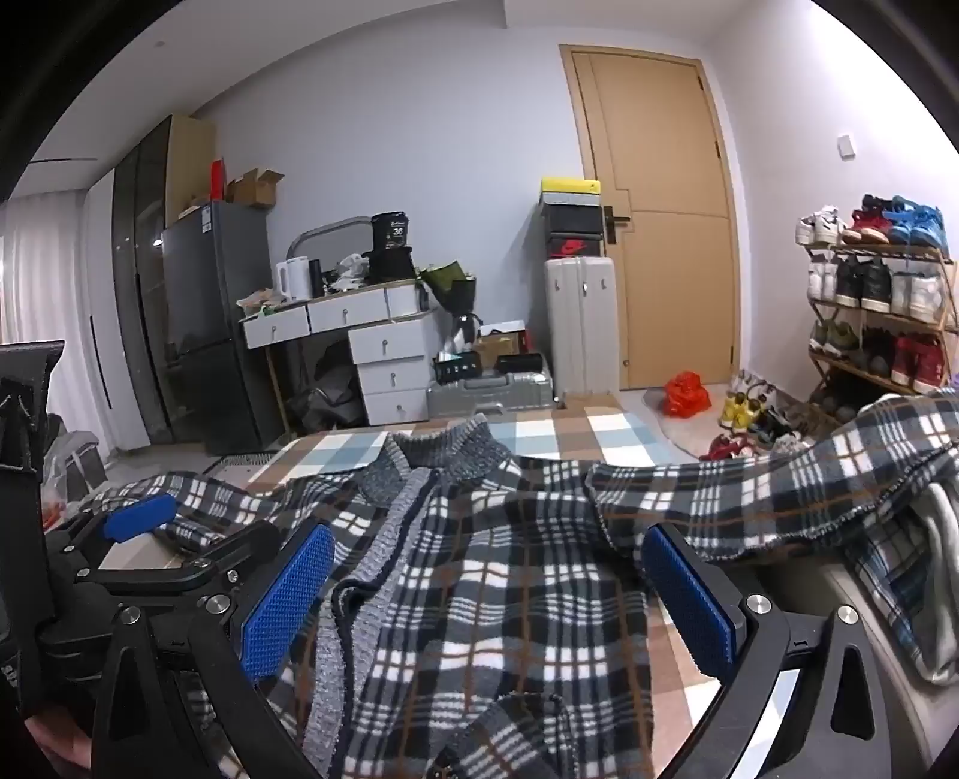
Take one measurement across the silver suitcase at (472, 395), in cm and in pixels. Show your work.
Actual size ≈ 45.6 cm
Opposite edges: (427, 402), (553, 384)
Apparent size = √((553 − 427)² + (402 − 384)²) = 127 px
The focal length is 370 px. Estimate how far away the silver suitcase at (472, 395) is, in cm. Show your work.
Distance from the camera = focal length × actual size ÷ apparent size = 370 × 45.6 ÷ 127 = 132.9 cm
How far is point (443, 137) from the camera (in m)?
1.484
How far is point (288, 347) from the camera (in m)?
1.822
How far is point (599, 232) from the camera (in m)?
1.362
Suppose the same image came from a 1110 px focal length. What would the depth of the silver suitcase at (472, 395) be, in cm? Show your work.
Distance from the camera = focal length × actual size ÷ apparent size = 1110 × 45.6 ÷ 127 = 398.6 cm
